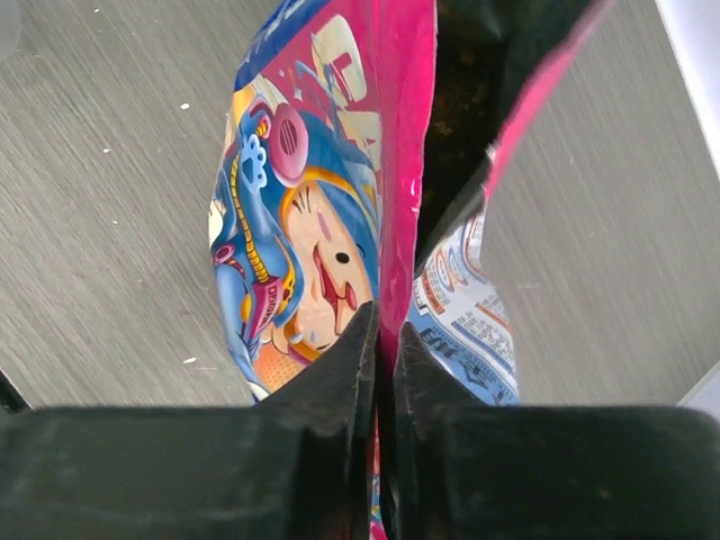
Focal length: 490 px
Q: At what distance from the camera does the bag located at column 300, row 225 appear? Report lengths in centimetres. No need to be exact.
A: 20
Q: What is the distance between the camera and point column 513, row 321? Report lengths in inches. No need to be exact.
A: 18
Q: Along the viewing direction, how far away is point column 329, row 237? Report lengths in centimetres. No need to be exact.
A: 19
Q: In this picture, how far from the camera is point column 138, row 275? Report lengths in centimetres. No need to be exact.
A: 36
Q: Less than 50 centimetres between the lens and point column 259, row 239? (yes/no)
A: yes
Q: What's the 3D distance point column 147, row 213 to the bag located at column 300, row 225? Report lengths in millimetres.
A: 205
